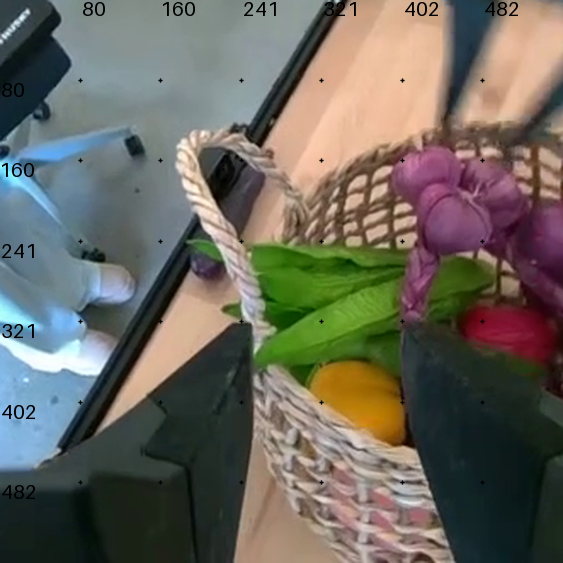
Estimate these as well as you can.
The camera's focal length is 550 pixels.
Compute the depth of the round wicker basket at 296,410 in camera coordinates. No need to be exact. 31 centimetres
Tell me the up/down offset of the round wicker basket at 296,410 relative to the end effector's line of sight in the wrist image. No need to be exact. 14 centimetres down
